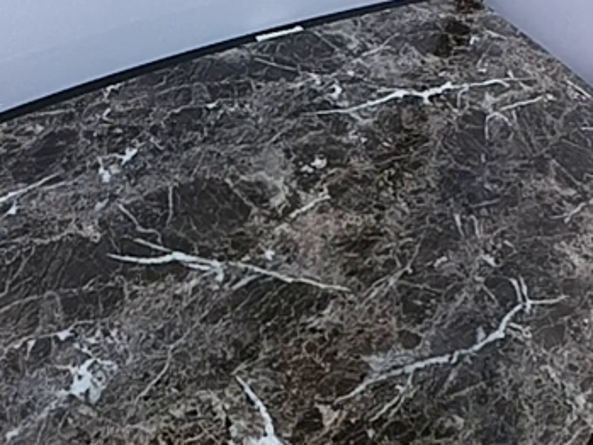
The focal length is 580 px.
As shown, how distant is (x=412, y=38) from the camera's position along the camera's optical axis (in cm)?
66.1

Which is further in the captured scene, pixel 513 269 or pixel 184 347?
pixel 513 269

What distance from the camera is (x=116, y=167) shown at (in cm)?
44.3

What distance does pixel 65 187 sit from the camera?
420 millimetres

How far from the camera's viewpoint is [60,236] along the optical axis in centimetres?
39.2

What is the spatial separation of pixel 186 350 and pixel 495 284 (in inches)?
9.75

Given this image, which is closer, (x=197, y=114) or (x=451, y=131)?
(x=197, y=114)

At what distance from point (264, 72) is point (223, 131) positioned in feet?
0.33

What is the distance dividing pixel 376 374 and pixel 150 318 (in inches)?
6.04

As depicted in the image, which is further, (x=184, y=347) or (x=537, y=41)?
(x=537, y=41)

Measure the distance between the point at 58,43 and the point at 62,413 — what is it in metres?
0.32

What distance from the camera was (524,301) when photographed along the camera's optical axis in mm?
443

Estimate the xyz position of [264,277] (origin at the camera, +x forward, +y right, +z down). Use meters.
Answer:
(0.409, -0.023, 0.039)

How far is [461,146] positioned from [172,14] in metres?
0.31

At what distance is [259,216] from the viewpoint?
1.449 ft

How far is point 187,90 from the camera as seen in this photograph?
1.696ft

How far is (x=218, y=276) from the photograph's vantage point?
1.315 feet

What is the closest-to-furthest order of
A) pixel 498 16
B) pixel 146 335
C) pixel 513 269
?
pixel 146 335
pixel 513 269
pixel 498 16

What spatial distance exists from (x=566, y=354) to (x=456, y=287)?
106 mm

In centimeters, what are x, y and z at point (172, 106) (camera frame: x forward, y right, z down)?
(50.1, -10.9, -10.2)

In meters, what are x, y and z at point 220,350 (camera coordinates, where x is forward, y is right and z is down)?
(0.365, -0.049, 0.082)

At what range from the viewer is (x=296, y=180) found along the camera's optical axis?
1.556 ft

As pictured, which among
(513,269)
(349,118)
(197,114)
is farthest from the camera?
(349,118)
